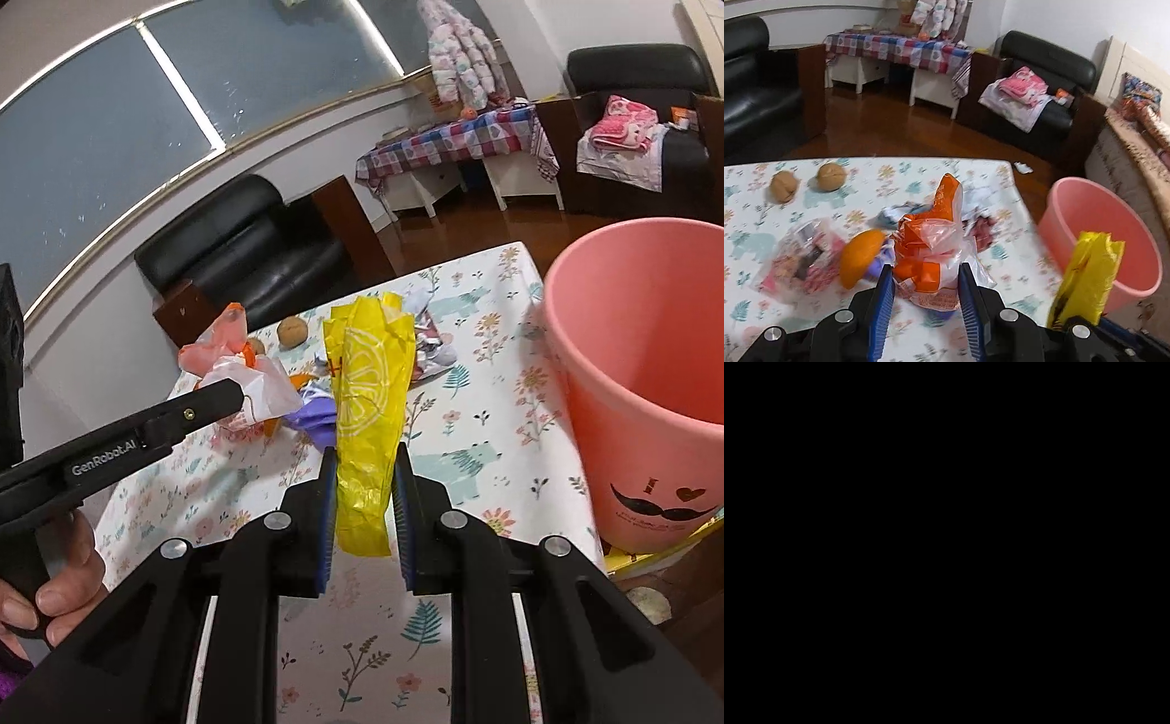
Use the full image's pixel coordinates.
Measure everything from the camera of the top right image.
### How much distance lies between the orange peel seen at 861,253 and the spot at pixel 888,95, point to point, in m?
2.017

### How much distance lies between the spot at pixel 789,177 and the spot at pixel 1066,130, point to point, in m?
1.502

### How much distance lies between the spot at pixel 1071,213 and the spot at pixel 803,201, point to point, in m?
0.415

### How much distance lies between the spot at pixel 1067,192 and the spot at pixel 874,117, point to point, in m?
1.483

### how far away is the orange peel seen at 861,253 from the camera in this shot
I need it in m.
0.188

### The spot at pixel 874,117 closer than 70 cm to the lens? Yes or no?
no

